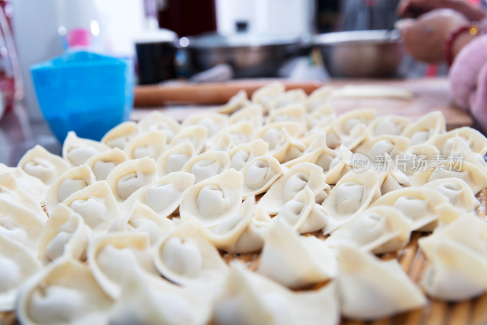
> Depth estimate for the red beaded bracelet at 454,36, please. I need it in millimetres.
779 mm.
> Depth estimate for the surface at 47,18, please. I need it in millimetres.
718 mm.
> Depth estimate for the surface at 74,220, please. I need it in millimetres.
463 mm.
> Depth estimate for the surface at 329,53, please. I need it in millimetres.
977 mm.
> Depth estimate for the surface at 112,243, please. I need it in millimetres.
444 mm.
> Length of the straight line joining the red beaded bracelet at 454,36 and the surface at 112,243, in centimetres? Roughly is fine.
58 cm.
